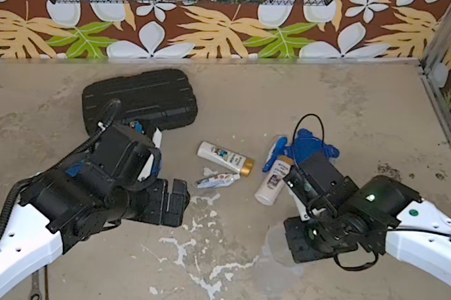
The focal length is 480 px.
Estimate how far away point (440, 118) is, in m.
1.147
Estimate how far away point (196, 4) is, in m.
1.143
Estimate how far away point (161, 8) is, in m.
1.151
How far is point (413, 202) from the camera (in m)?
0.555
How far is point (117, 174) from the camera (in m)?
0.583
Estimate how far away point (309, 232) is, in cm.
70.5
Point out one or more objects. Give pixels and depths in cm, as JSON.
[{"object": "clear cup at back", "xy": [255, 95], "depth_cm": 114.9}, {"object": "blue toothbrush", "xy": [280, 149], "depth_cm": 105.6}]
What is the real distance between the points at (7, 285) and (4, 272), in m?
0.025
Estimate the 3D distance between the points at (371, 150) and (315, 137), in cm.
12.9
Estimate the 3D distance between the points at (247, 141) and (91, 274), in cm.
43.4
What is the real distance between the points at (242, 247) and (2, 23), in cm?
77.9
